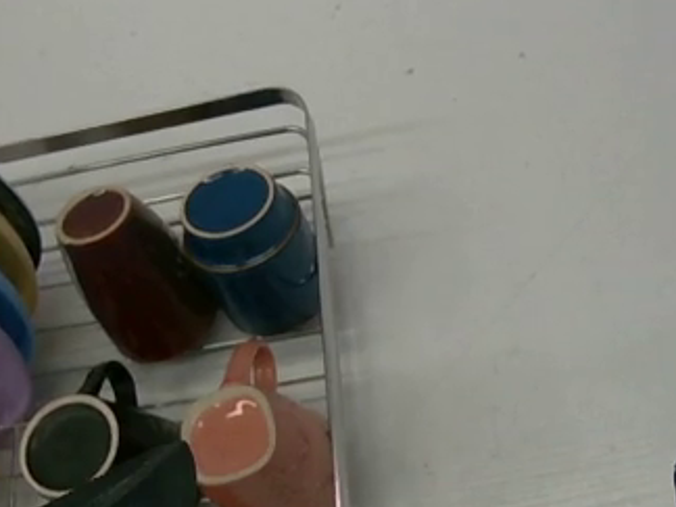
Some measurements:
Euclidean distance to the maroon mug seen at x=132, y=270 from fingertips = 0.312 m
